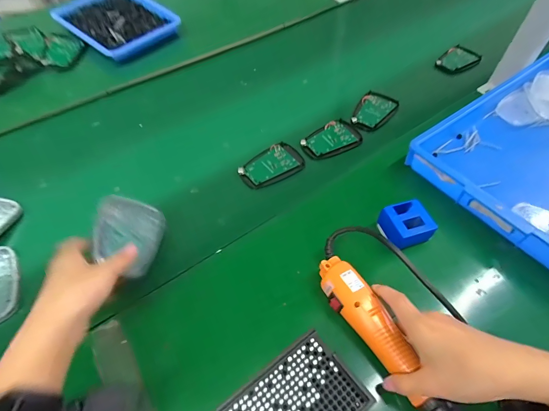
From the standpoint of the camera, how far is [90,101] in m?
0.608

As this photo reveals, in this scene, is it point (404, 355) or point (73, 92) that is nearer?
point (404, 355)

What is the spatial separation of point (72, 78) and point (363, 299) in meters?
0.670

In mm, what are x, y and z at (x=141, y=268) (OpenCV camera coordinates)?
(-153, 75, 380)

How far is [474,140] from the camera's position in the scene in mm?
498

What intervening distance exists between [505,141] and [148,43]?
68.4cm

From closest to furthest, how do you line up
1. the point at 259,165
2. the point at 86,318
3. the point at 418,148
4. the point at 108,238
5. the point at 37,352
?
the point at 37,352
the point at 86,318
the point at 108,238
the point at 418,148
the point at 259,165

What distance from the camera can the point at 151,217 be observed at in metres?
0.421

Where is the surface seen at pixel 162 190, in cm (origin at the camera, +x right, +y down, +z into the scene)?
(-23.4, -2.8, 70.3)

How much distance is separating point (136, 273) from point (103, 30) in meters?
0.572

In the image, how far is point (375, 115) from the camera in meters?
0.562

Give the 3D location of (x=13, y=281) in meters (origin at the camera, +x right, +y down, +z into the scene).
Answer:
(-0.311, 0.093, 0.402)

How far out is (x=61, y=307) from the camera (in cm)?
26.2

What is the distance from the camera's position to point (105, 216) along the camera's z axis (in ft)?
1.281

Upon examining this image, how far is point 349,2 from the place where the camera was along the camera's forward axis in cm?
85.5

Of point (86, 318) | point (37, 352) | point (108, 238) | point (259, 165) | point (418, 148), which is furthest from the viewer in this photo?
point (259, 165)

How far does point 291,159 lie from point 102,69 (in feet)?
1.483

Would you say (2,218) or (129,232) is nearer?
(129,232)

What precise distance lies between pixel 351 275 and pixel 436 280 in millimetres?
162

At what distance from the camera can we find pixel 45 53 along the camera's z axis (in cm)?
66.3

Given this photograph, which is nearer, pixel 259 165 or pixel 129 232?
pixel 129 232

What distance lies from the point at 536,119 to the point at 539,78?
4.15 inches

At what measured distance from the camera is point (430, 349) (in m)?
0.256
